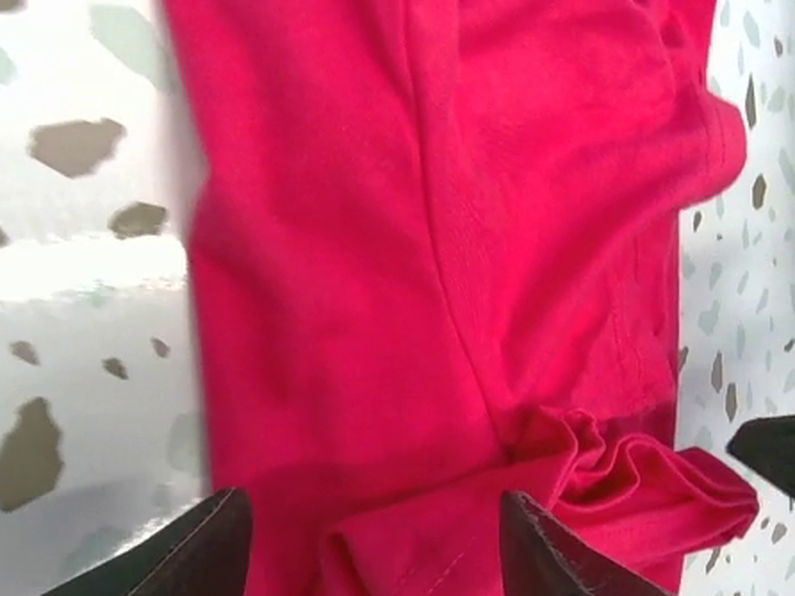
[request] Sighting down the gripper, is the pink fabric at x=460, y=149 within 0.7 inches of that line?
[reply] no
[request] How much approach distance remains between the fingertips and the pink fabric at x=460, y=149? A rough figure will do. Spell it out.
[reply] four inches
